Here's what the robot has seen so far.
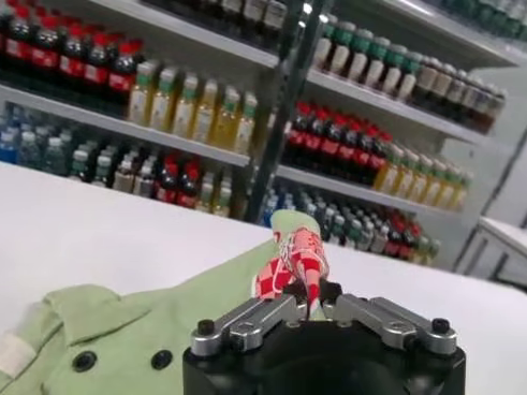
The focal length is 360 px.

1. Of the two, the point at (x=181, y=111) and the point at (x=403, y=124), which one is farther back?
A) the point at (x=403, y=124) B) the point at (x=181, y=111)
A
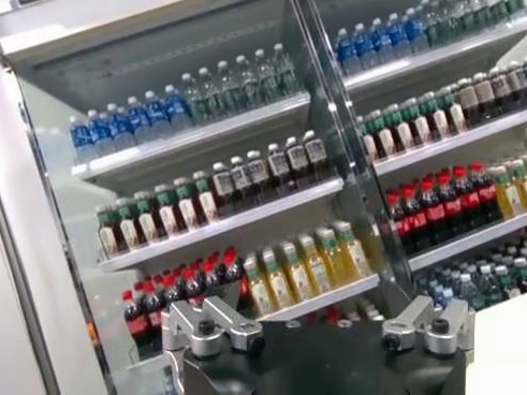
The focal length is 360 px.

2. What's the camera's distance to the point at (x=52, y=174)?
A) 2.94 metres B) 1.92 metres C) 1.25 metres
C
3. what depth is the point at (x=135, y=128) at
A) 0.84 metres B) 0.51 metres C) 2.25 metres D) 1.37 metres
D
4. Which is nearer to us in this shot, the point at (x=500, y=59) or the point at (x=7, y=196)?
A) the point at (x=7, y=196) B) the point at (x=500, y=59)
B
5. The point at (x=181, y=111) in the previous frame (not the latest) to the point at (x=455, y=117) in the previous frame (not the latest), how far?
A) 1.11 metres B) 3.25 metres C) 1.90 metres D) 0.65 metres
A
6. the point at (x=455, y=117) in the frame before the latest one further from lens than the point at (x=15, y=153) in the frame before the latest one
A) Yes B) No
A
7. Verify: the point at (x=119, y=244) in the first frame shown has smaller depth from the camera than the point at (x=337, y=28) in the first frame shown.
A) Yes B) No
A
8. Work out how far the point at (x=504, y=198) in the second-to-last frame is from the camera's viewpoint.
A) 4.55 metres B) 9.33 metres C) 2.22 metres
C
